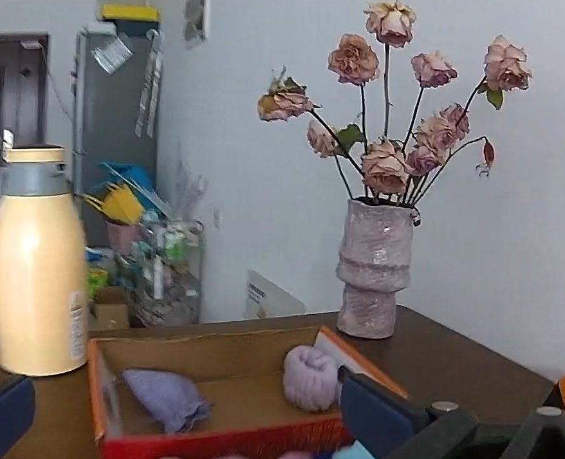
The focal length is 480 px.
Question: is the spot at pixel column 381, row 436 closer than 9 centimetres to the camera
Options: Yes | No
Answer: No

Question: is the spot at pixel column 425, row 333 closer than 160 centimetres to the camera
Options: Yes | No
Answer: Yes

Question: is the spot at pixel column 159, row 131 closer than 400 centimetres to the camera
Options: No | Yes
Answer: Yes

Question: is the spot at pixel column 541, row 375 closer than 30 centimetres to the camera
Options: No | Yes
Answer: No

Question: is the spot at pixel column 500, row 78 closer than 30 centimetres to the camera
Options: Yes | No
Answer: No

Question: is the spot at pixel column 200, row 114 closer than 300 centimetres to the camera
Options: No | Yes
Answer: Yes

